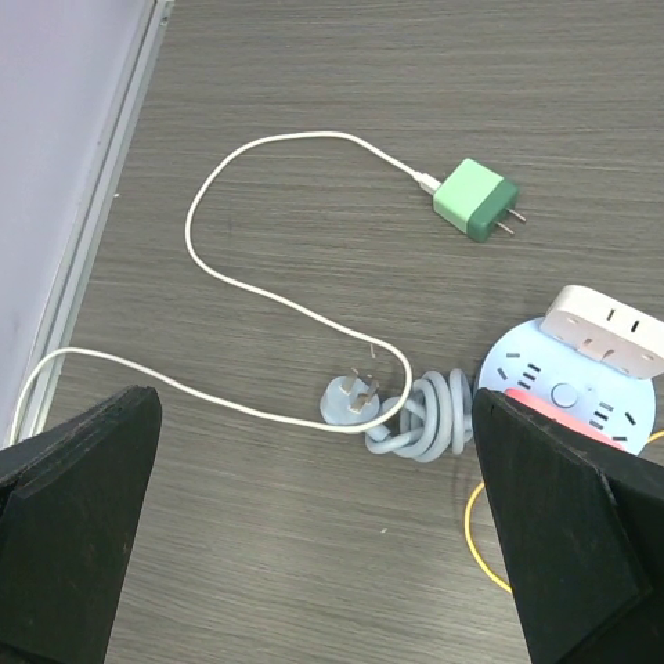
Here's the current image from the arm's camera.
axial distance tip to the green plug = 0.224 m
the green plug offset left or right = right 0.105 m
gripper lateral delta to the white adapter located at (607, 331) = right 0.145 m
